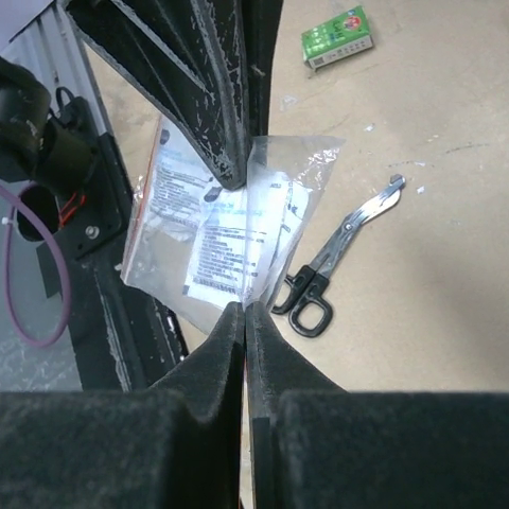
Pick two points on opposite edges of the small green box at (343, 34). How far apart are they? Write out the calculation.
Physical span ≈ 5.7 cm
Edges: (303, 50), (368, 25)
Apparent span = √((368 - 303)² + (50 - 25)²) = 70 px
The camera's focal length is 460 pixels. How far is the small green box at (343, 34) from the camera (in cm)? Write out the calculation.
Depth = focal length × physical span / apparent span = 460 × 5.7 / 70 = 37.5 cm
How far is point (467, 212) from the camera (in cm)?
33.1
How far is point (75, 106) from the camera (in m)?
0.538
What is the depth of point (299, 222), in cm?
14.1
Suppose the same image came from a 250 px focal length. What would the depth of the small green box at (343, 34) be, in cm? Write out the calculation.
Depth = focal length × physical span / apparent span = 250 × 5.7 / 70 = 20.4 cm
